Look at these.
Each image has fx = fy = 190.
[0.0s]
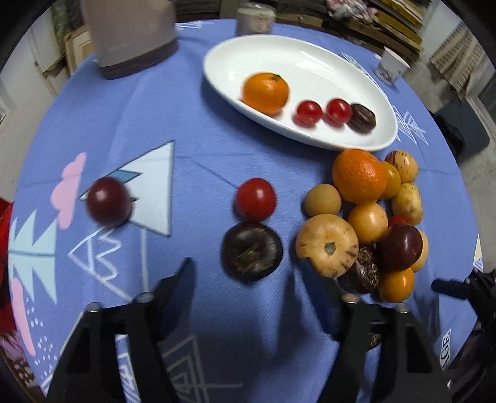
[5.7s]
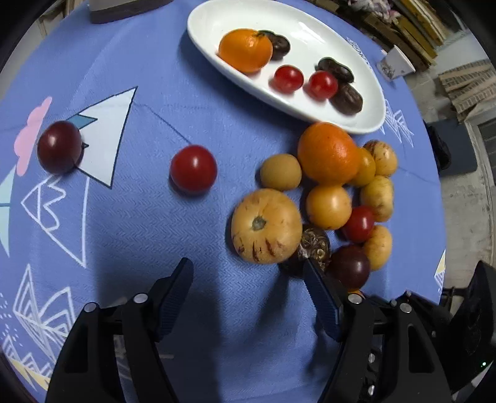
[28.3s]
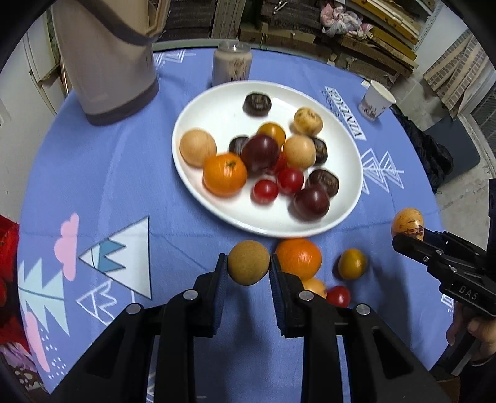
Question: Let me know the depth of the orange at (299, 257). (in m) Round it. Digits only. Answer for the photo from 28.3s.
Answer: 0.16

